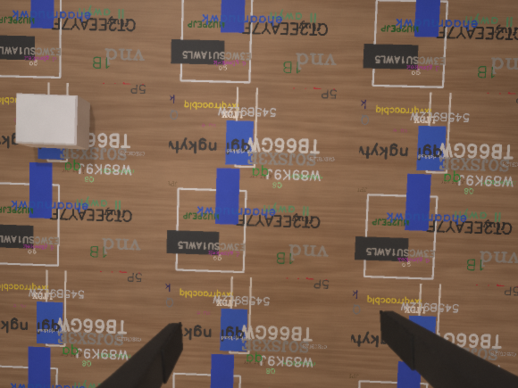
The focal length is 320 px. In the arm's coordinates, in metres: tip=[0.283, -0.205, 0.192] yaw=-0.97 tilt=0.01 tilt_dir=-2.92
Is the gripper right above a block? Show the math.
Block: at (53, 121)
Where the gripper would land: (269, 276)
Offset right in the image: about -0.159 m
Offset up in the image: about 0.134 m
Image right, in the arm's axes = (cos(yaw), sin(yaw)) = (cos(-0.97), sin(-0.97)) = (0.565, -0.825)
Image up, in the arm's axes = (-sin(yaw), cos(yaw)) = (0.825, 0.565)
Move = offset right * image right + offset up * image up = -0.159 * (0.565, -0.825) + 0.134 * (0.825, 0.565) = (0.021, 0.207) m
New position = tip + move = (0.283, -0.205) + (0.021, 0.207) = (0.304, 0.002) m
Distance to move = sqrt(0.021^2 + 0.207^2) = 0.208 m
Lined up (within 0.02 m)? 0.208 >= 0.02, so no
